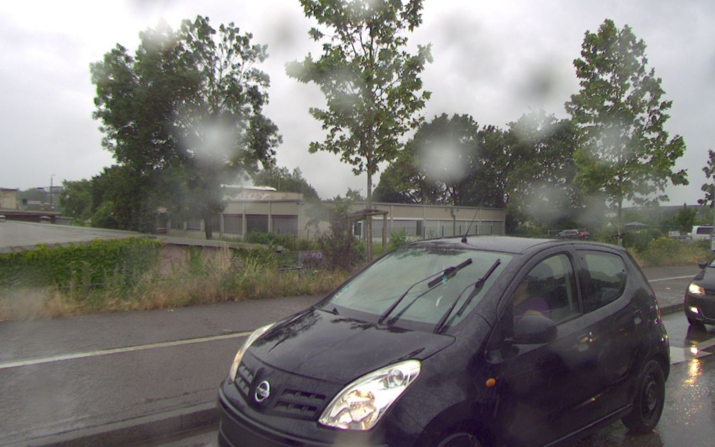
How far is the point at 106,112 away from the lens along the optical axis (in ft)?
101

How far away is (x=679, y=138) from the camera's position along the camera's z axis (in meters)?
20.0

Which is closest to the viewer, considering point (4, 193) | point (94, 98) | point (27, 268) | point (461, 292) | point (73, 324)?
point (461, 292)

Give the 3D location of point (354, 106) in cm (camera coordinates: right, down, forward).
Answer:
(-6, -234, 1141)

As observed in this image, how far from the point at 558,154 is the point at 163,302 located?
6048 cm

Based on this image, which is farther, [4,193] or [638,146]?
[4,193]

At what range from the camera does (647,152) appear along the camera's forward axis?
68.6ft

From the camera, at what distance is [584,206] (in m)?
62.4

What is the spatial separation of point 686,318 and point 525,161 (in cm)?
5847

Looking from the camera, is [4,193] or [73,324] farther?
[4,193]

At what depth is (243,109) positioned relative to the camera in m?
37.8

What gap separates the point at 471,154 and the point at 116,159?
48904 mm

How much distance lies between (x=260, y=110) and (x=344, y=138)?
85.0 feet

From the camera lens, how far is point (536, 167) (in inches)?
2414

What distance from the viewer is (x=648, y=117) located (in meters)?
20.4

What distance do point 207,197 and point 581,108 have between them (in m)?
23.5

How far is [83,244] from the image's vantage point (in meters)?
18.1

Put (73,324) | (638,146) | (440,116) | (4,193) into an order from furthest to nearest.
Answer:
(440,116), (4,193), (638,146), (73,324)

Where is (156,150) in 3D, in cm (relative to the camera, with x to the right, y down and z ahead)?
(-1208, -423, 3297)

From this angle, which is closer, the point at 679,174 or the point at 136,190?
the point at 679,174

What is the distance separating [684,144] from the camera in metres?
19.7

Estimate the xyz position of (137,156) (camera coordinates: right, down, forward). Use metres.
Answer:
(-13.35, -3.89, 33.19)

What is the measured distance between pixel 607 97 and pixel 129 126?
27.2 meters
